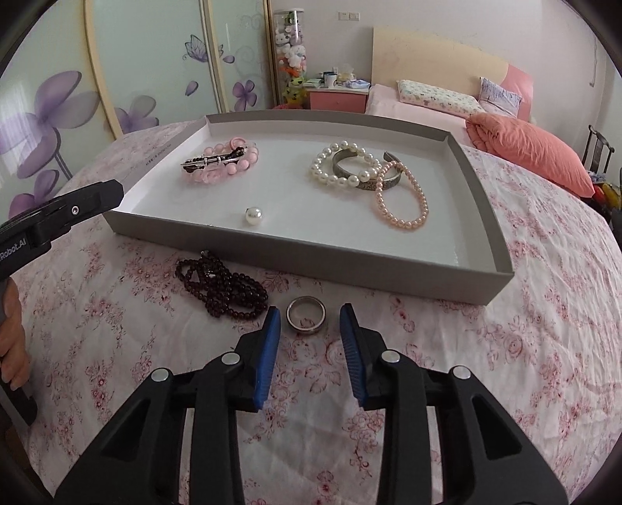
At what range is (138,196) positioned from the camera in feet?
0.676

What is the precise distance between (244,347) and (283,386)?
0.125ft

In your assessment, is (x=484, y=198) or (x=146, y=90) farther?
(x=146, y=90)

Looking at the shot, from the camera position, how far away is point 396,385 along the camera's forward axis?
6.3 cm

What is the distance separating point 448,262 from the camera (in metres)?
0.146

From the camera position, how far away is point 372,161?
21.6cm

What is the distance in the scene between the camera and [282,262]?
13.6cm

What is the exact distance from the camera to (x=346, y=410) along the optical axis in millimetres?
96

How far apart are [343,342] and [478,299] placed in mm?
88

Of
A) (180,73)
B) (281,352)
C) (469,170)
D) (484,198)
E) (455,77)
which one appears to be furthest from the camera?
(455,77)

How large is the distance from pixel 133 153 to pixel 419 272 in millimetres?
469

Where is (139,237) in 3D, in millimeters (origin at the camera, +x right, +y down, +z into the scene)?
(-148, -13, 169)

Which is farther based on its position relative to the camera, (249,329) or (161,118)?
(161,118)

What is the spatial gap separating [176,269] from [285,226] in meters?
0.086

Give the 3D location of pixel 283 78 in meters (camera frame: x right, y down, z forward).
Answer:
(-0.230, -1.463, 1.628)

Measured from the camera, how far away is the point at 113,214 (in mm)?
152

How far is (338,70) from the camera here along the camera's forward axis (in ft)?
5.258
